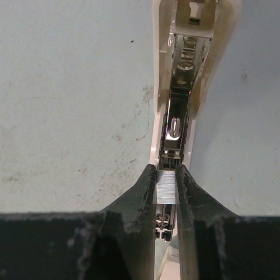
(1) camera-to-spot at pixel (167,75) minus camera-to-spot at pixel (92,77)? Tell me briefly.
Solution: Around -72mm, I think.
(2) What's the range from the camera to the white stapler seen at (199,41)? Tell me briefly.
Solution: 91mm or so.
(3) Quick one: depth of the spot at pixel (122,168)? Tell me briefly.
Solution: I'd estimate 195mm.
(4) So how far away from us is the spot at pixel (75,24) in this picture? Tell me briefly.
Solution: It's about 187mm away.
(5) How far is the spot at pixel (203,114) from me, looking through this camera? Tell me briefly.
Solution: I'd estimate 183mm.
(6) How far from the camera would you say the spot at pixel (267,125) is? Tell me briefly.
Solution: Roughly 178mm.
